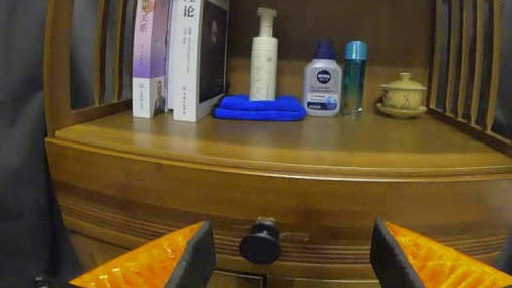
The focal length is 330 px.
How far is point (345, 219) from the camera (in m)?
0.29
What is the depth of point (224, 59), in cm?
57.9
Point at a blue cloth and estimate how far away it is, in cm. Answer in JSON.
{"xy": [283, 110], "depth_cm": 48.4}
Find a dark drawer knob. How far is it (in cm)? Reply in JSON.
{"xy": [261, 243], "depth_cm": 26.6}
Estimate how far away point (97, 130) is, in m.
0.35
